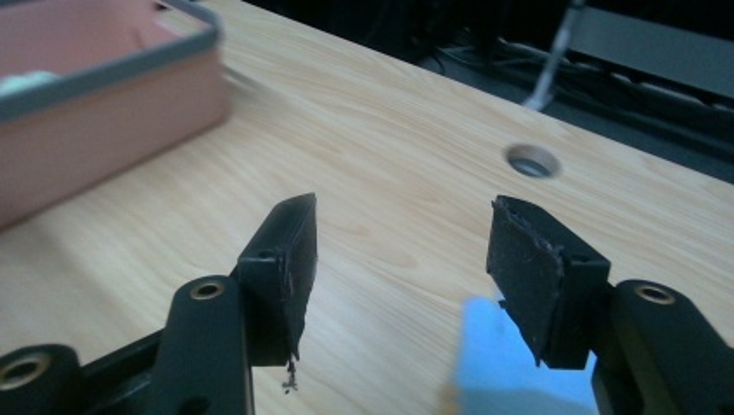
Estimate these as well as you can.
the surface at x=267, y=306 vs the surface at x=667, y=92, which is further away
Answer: the surface at x=667, y=92
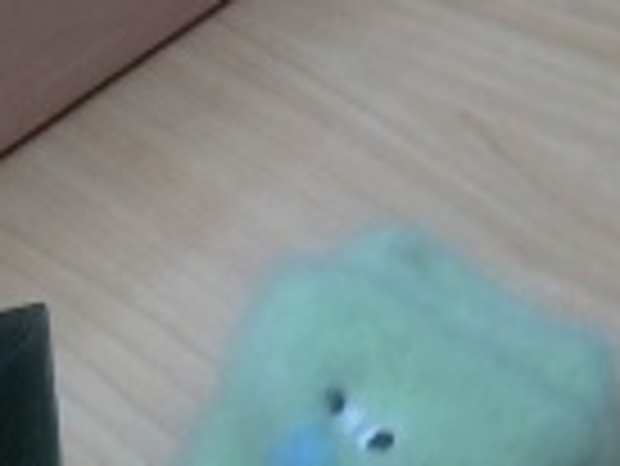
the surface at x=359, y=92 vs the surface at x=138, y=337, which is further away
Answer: the surface at x=359, y=92
